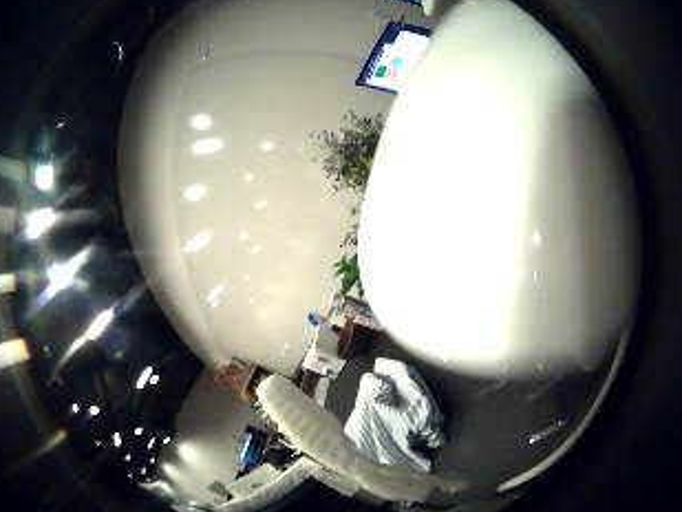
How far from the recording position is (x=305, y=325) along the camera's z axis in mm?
1120

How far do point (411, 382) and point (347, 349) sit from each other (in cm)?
34.7

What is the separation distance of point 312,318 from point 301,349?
810mm

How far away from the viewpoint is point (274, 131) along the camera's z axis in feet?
1.741

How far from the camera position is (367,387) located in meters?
0.404

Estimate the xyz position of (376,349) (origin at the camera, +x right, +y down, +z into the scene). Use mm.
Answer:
(125, 332, 537)

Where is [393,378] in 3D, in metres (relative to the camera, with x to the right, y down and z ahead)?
(0.126, 0.289, 0.329)

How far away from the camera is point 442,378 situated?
23.3 cm

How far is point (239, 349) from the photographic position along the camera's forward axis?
1.704 meters

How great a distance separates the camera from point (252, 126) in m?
0.524

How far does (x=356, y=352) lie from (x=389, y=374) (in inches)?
9.37

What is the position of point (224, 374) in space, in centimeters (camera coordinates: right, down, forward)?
(-163.6, 169.3, 170.8)

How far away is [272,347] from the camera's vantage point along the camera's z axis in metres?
1.435

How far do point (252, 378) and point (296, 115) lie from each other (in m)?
2.842

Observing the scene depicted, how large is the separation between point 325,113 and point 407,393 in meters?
0.828

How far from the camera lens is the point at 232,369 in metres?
1.816

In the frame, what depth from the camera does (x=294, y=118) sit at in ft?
1.630
